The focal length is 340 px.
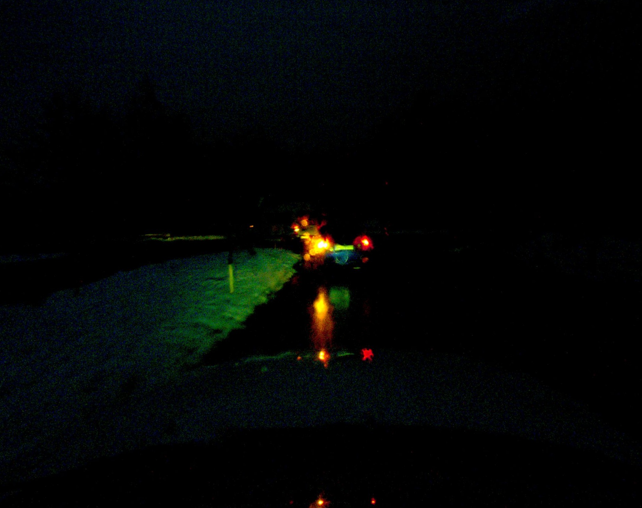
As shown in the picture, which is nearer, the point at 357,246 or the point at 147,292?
the point at 147,292

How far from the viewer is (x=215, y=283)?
7800 millimetres

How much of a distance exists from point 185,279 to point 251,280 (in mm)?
1527

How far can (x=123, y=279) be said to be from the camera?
8.49 m

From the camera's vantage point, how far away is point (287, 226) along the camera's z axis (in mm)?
20096

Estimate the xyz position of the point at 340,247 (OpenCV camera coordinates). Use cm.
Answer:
(56, -19, 960)

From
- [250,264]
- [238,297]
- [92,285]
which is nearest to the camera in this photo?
[238,297]

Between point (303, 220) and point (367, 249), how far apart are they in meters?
10.4

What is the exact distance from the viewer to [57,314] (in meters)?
5.31

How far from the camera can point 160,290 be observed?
697 cm

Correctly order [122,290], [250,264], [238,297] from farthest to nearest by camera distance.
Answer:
[250,264] → [122,290] → [238,297]

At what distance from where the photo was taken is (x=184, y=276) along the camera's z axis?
27.4 ft

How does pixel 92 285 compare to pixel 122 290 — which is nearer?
pixel 122 290

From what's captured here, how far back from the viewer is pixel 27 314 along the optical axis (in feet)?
18.1

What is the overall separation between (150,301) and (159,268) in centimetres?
445

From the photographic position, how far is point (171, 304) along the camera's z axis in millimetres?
5824

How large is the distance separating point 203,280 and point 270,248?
9.08 meters

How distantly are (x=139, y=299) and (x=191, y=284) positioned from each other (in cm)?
149

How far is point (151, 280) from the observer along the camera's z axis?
793 centimetres

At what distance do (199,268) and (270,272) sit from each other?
2053 millimetres

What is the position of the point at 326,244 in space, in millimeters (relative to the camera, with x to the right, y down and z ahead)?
(156, -277, 9676)

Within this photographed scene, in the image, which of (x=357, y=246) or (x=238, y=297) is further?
(x=357, y=246)

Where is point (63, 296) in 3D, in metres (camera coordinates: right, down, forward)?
(-4.85, 0.76, 6.79)
